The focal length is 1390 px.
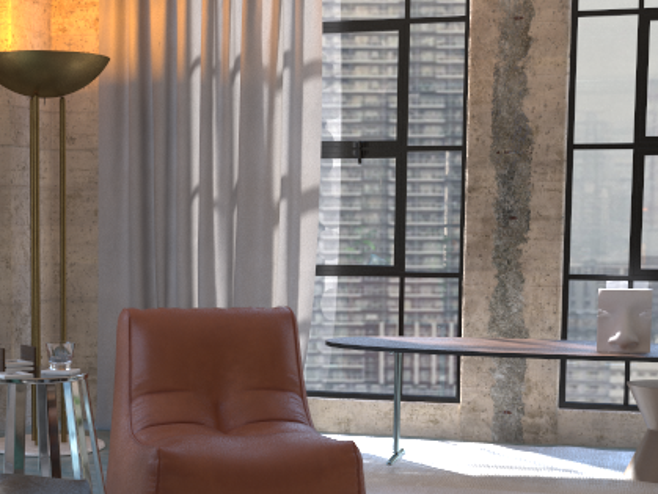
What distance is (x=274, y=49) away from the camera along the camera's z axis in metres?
6.92

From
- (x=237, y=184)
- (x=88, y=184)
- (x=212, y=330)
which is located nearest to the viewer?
(x=212, y=330)

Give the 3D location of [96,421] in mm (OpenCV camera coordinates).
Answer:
(-1191, 893, 7047)

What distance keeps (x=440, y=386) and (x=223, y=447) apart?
2733 millimetres

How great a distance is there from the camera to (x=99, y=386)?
7.09m

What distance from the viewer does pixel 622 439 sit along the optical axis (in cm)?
683

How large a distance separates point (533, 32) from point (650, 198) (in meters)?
0.97

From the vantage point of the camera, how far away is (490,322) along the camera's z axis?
273 inches

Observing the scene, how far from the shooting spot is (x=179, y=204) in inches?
276

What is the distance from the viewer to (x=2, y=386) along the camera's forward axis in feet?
22.8

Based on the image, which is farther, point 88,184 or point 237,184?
point 88,184

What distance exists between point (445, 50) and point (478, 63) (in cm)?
20

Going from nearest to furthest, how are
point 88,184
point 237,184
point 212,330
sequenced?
point 212,330 < point 237,184 < point 88,184

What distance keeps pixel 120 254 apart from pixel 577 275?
2280mm

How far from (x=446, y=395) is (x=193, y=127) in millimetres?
1857

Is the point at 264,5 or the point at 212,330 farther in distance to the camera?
the point at 264,5

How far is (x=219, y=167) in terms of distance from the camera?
7.01m

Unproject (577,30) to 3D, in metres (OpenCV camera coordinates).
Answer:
(1.16, -1.02, 6.89)

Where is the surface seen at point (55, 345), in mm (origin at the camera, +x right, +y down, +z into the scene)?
(-828, 298, 4166)

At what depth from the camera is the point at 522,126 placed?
689 cm

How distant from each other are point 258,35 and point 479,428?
2.23 meters

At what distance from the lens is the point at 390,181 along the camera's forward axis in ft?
23.3
